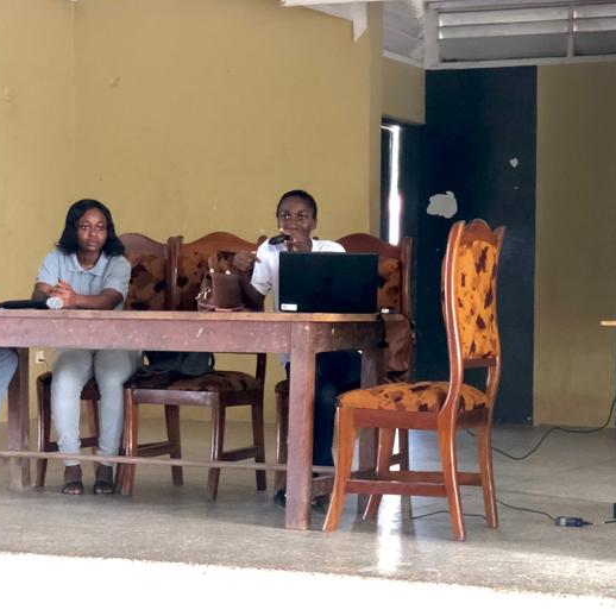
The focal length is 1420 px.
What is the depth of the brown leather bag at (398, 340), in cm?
476.6
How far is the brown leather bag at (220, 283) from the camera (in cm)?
453.1
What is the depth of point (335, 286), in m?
4.363
